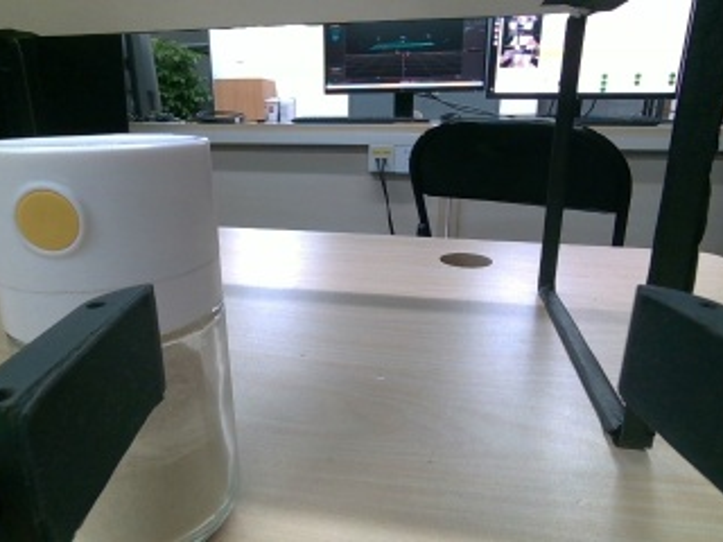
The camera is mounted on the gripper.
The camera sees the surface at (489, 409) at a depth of 26 cm.
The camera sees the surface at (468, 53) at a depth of 177 cm.
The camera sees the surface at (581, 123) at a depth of 159 cm.
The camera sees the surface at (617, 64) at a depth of 164 cm.
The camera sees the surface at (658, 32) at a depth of 159 cm.
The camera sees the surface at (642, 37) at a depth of 160 cm.
